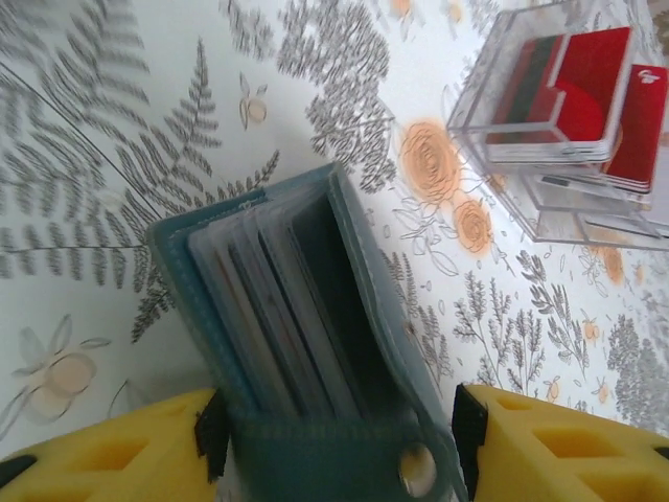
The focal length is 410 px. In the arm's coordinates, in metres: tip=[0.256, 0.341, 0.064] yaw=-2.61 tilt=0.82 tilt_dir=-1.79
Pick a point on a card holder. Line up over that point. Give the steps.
Card holder: at (305, 459)
Spot straight below the gripper: (247, 375)
Gap right in the image ≈ -0.007 m (measured in the arm's xy plane; from this camera angle, the point appears right of the landing spot)
Gap up in the image ≈ -0.011 m
Image right, in the arm's axes = (cos(yaw), sin(yaw)) = (cos(-2.61), sin(-2.61)) = (-0.862, -0.507)
Image up, in the arm's axes = (-sin(yaw), cos(yaw)) = (0.507, -0.862)
Move = gap right * image right + gap up * image up = -0.007 * (-0.862, -0.507) + (-0.011) * (0.507, -0.862) = (0.000, 0.013) m
New position = tip + move = (0.256, 0.341) + (0.000, 0.013) = (0.256, 0.354) m
Length of the move = sqrt(0.000^2 + 0.013^2) = 0.013 m
Lined up before the move (within 0.02 m)? 0.013 < 0.02, so yes
